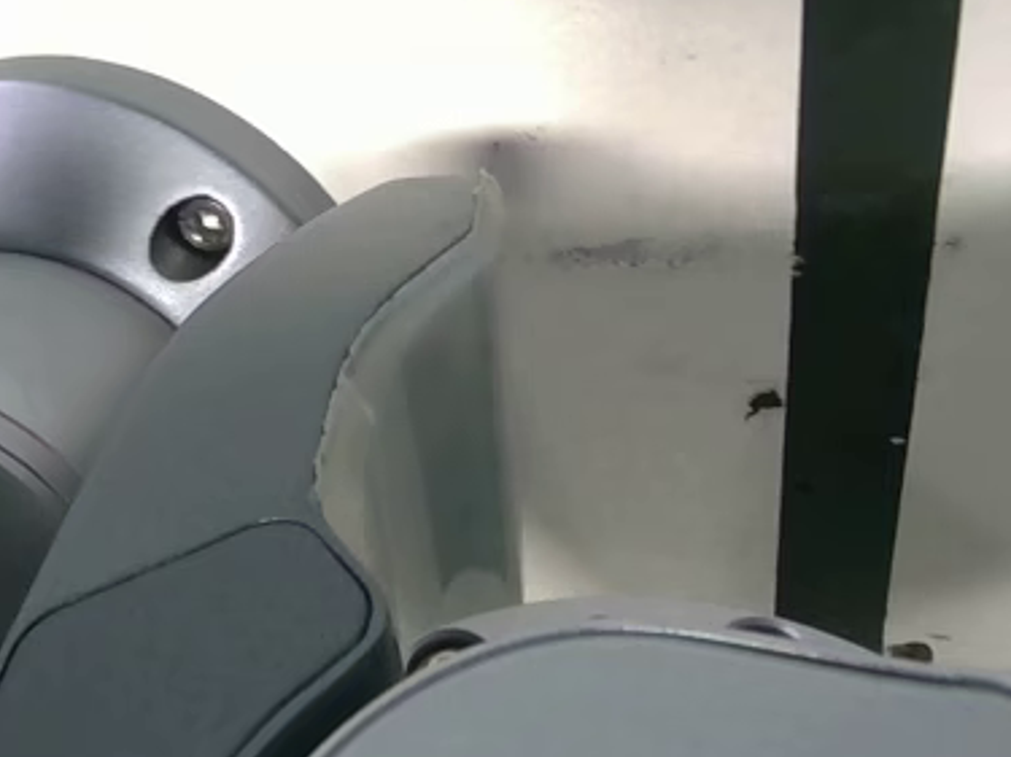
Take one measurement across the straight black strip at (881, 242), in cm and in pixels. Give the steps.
Physical size ≈ 2.0 cm
Opposite edges: (795, 233), (932, 248)
Size in the image = √((932 - 795)² + (248 - 233)²) = 138 px
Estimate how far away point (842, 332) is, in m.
0.163
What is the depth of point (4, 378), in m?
0.134
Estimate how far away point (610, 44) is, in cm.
14.6
